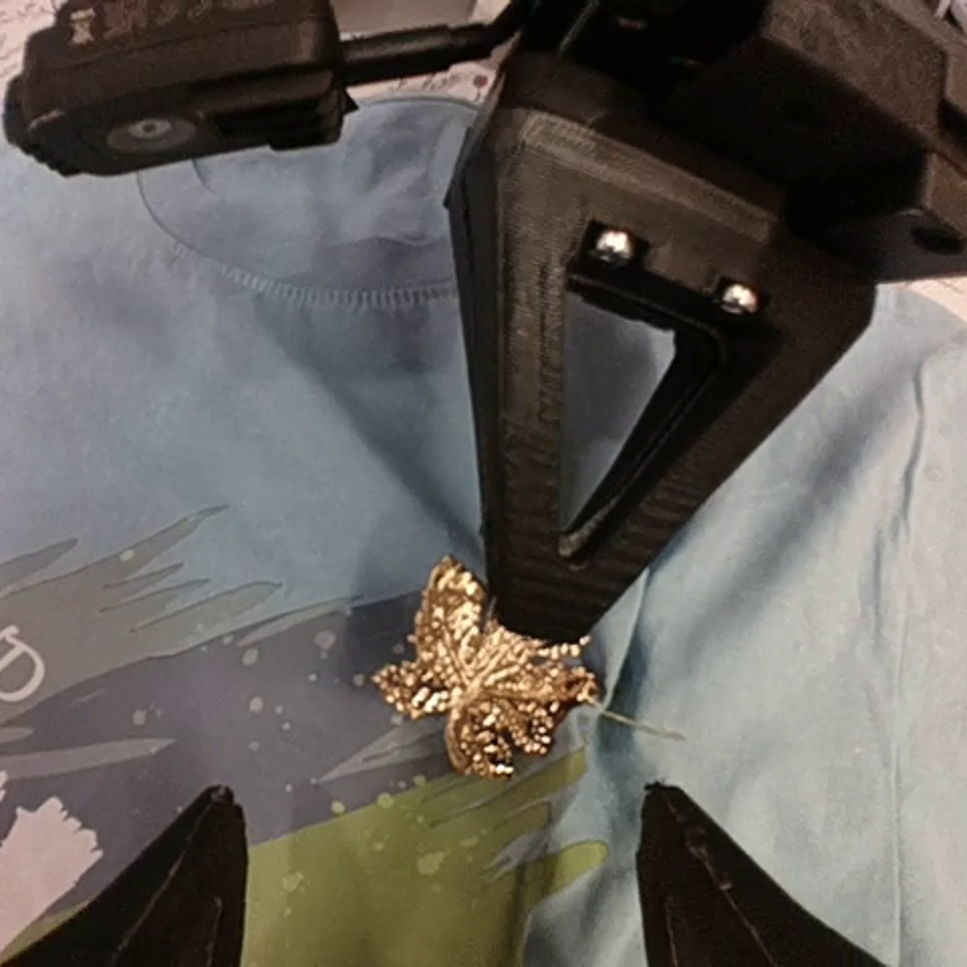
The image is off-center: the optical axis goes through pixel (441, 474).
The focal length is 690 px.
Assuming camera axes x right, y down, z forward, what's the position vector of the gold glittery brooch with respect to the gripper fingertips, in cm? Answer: (1.0, -1.6, 2.0)
